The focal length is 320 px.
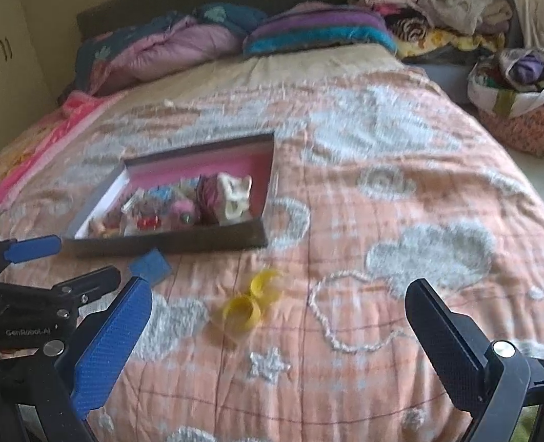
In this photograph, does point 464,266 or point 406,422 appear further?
point 464,266

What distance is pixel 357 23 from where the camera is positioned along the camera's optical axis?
3.526 ft

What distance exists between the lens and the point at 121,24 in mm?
1836

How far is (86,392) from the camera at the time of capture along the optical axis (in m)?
0.067

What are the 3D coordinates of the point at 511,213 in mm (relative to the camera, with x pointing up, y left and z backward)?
(2, -292, -304)

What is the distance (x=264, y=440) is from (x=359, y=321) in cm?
13.2

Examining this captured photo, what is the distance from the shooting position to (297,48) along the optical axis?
1.151m

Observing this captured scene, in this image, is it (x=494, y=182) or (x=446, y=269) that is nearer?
(x=446, y=269)

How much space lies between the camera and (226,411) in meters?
0.227

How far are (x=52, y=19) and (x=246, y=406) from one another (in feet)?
10.581

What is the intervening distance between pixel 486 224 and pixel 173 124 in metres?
0.687

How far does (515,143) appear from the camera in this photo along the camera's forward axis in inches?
42.60

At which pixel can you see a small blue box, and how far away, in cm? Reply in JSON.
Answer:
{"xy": [149, 264], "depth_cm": 33.6}

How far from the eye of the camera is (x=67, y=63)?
7.116 ft

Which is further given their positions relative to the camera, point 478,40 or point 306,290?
point 478,40

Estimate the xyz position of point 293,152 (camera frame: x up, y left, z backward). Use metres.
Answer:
(0.112, -0.035, -0.504)

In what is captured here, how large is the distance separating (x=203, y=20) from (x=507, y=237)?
1.492 m

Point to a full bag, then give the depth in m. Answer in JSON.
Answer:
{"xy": [521, 98], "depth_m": 0.949}

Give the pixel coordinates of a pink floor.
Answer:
[261, 186]

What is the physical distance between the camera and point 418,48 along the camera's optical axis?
1311 mm
